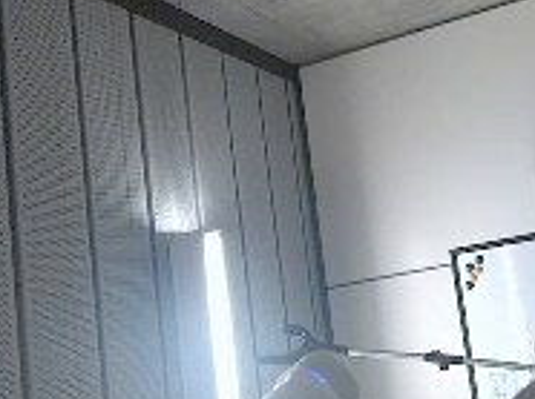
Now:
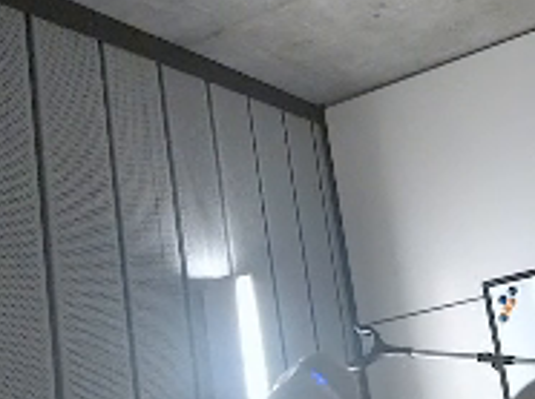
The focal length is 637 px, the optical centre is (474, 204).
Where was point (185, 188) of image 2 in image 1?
[155, 142]
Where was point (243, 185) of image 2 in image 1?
[213, 142]
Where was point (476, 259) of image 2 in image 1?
[445, 227]
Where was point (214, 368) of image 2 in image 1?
[180, 329]
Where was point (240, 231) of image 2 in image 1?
[209, 188]
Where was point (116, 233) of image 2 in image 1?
[83, 186]
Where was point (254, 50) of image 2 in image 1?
[229, 4]
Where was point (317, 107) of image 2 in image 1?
[293, 66]
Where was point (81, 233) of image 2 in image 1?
[47, 181]
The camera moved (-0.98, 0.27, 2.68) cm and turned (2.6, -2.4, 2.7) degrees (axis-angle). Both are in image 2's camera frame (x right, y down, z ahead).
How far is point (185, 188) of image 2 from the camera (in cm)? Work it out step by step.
Match in image 1: (155, 142)
Lens distortion: small, but non-square pixels can throw off triangulation
Depth: about 188.6 cm
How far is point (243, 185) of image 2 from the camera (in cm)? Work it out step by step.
Match in image 1: (213, 142)
Lens distortion: small
Corrected for the turn = (213, 142) rotated by (-2.6, 2.4, -2.7) degrees = (242, 183)
Disparity in y = 183 - 185 = -2 px, too small to triangulate
Depth: about 211.8 cm
